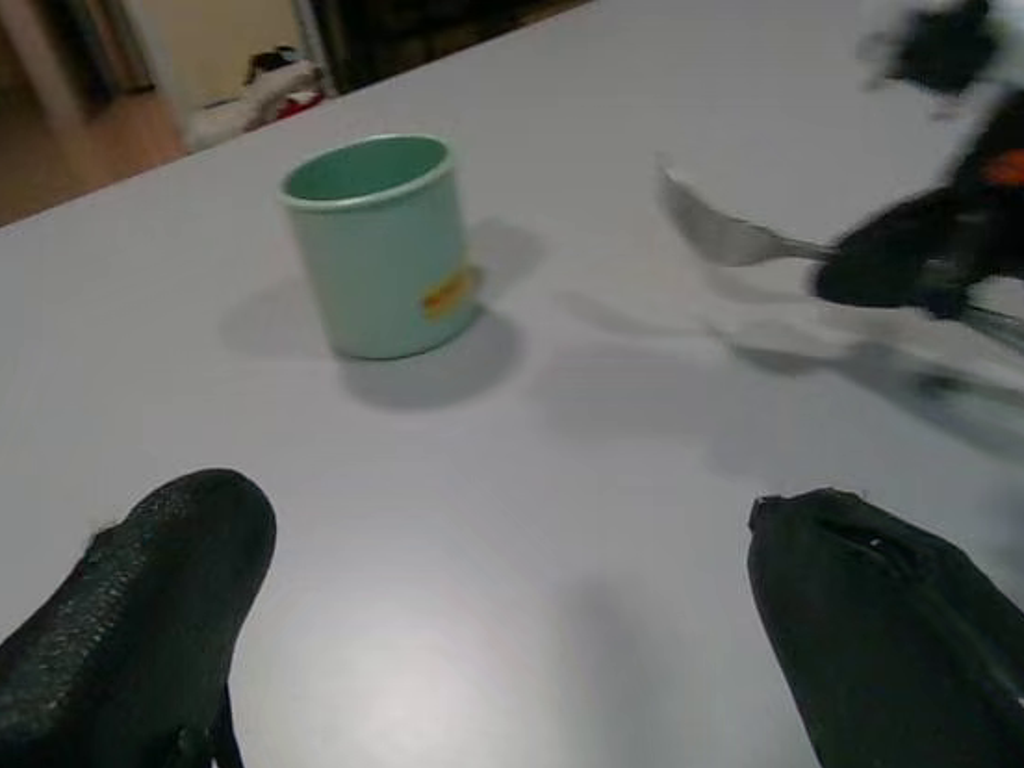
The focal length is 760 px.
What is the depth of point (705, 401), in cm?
29.5
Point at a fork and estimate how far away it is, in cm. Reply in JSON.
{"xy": [726, 232], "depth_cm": 31.0}
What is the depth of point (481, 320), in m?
0.37
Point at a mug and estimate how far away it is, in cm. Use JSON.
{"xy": [379, 240], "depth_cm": 30.6}
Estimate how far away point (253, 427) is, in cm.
33.0
